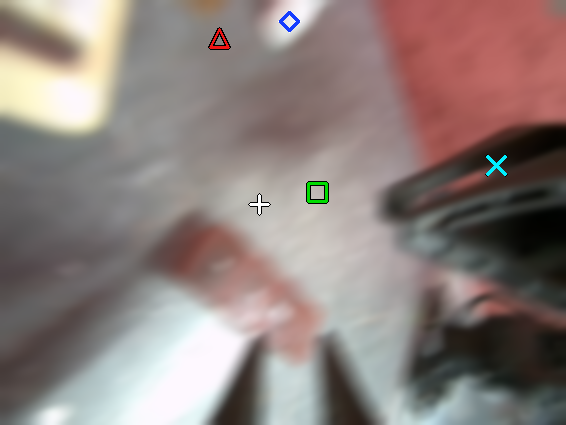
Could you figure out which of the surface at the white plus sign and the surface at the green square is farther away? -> surface at the green square
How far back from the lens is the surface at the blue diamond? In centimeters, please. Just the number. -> 22.4
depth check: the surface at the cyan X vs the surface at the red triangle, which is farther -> surface at the red triangle
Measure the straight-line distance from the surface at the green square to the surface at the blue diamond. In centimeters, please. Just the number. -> 15.4
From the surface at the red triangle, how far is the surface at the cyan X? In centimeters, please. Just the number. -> 21.6
